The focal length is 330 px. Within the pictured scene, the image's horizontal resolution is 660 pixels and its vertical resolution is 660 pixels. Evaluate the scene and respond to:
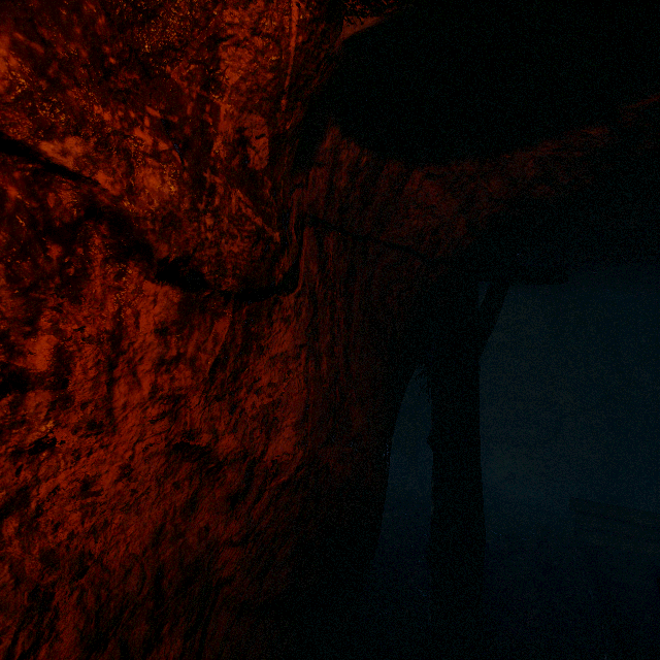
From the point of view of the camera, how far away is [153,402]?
1092mm

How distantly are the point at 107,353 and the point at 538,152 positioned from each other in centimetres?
275

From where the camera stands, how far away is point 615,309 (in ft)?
23.2

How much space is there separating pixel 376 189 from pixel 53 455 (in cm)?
224

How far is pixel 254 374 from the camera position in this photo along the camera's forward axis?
152 cm

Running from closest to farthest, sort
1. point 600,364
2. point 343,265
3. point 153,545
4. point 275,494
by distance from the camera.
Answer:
point 153,545, point 275,494, point 343,265, point 600,364

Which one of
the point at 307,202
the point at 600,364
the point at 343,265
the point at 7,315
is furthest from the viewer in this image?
the point at 600,364

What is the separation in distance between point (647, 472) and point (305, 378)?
855cm

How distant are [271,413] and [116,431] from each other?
746 mm

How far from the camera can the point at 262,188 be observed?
4.51 feet

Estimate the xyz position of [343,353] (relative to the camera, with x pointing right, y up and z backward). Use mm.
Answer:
(97, -161, -2293)

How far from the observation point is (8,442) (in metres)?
0.80

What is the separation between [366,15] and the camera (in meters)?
1.24

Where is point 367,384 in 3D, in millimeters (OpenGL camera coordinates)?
(297, -426, -2600)

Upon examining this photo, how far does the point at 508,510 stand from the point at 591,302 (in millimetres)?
4748

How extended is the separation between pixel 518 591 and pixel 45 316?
19.8 feet

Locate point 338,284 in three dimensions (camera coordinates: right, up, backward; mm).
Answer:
(60, 312, -2242)

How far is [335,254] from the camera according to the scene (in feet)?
7.17

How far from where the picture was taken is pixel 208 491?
1.36m

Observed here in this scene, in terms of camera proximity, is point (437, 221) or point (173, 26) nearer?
point (173, 26)

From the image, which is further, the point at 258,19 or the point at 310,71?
the point at 310,71

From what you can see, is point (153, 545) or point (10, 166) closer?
point (10, 166)

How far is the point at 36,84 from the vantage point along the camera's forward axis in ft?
2.73
